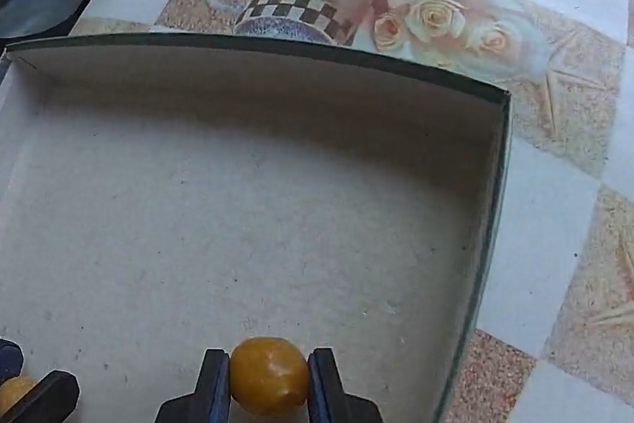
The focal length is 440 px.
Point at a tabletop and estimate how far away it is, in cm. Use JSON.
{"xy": [601, 50], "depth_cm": 11.9}
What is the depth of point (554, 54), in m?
0.12
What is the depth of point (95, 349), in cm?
15.9
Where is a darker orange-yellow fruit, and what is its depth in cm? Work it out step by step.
Location: (268, 375)
Edge pixels: (269, 337), (269, 417)
Span in pixels = 417 - 337 = 80 px
Real span ≈ 2.2 cm
Depth = focal length * real span / span in pixels = 440 * 2.2 / 80 = 12.1 cm
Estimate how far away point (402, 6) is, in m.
0.15
